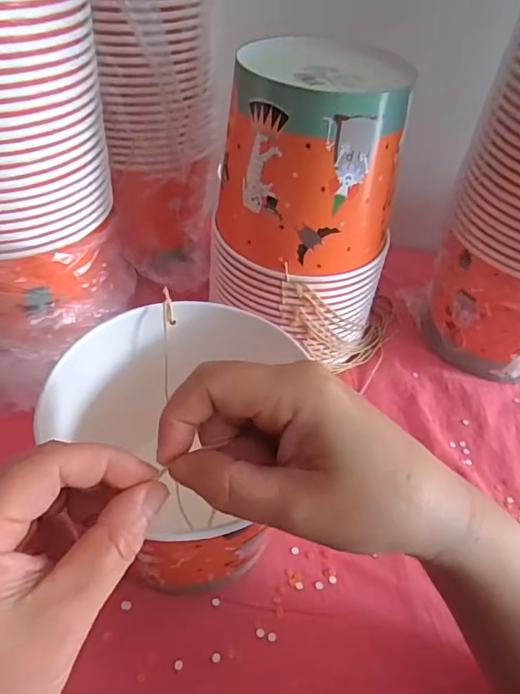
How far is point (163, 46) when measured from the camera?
0.395m

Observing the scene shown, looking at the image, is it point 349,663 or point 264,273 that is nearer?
point 349,663

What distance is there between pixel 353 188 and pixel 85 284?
22.3 centimetres

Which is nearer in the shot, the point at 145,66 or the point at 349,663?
the point at 349,663

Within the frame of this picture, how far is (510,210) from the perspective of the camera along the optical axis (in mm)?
384

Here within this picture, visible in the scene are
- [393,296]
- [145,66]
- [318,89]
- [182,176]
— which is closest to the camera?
[318,89]

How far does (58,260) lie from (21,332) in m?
0.077

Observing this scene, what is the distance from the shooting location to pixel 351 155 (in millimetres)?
333

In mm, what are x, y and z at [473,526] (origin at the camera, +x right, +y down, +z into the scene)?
(82, 69, 186)

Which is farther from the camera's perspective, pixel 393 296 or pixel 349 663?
pixel 393 296

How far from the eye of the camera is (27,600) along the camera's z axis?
6.14 inches

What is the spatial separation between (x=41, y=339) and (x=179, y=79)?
0.836 ft

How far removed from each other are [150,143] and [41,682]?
39.5 centimetres

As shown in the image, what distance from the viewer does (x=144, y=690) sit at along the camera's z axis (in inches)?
11.46

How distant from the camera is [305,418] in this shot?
0.565 feet

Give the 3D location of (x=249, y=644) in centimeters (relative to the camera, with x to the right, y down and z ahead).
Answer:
(-0.7, 19.2, 31.2)

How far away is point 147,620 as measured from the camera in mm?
316

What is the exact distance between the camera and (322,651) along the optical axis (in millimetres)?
307

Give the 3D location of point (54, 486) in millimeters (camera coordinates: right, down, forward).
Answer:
(-70, 48, 165)

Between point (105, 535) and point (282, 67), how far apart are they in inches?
13.10

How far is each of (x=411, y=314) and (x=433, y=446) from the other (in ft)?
0.587

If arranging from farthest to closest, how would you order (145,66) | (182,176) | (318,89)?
1. (182,176)
2. (145,66)
3. (318,89)

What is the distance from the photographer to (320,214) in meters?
0.356
